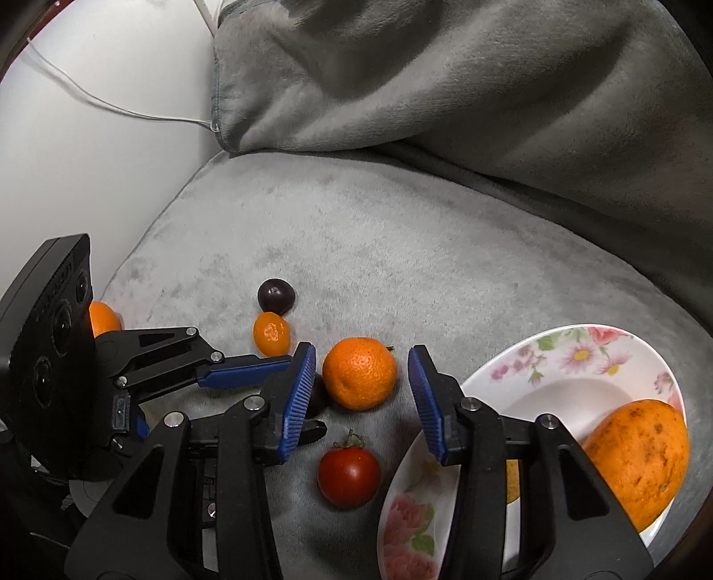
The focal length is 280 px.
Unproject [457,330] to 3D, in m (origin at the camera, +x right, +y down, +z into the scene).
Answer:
(0.055, 0.027, 0.145)

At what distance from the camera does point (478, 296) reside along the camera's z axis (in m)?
0.150

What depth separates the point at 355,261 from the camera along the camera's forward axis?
18.4 centimetres

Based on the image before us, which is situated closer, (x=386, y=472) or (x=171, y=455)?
(x=171, y=455)

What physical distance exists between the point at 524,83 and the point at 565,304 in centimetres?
12.9

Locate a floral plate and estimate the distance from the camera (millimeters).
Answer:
(557, 352), 101 millimeters

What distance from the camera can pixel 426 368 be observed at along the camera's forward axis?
0.099 m

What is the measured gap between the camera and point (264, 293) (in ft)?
0.557

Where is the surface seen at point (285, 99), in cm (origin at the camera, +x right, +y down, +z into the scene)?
(-7.7, -19.1, 23.4)

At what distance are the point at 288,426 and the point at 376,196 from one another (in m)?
0.177

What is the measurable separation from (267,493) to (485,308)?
170 millimetres

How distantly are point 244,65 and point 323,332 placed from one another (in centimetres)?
29.7

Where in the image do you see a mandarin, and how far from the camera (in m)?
(359, 373), 0.121 m

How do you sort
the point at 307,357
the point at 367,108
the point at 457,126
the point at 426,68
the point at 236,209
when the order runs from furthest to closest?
1. the point at 236,209
2. the point at 367,108
3. the point at 457,126
4. the point at 426,68
5. the point at 307,357

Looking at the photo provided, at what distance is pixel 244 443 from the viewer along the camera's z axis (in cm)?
5.8

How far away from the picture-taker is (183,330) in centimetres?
14.5

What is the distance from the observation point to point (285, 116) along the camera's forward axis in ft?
0.793

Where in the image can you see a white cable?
(111, 106)

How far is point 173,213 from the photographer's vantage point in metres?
0.293

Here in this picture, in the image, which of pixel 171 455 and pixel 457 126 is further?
pixel 457 126
